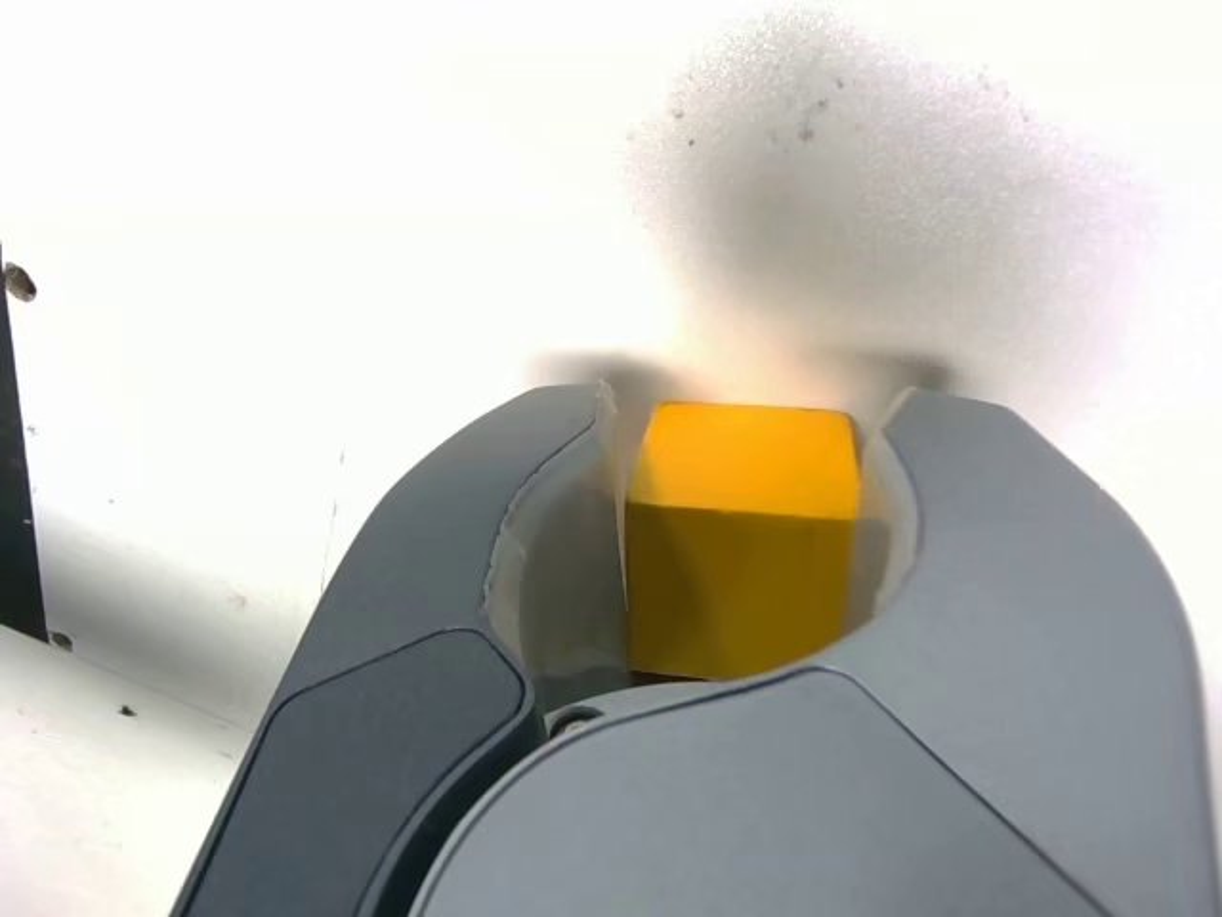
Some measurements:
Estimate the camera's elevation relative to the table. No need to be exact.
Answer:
6 in
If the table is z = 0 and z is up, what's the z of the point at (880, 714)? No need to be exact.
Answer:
4 in
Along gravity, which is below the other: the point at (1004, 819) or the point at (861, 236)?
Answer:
the point at (861, 236)
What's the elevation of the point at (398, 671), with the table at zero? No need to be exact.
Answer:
4 in
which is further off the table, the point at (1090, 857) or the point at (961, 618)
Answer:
the point at (1090, 857)
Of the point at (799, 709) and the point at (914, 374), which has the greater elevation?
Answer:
the point at (799, 709)
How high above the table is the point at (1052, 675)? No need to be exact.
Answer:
4 in
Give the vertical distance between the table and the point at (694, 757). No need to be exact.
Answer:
4 in
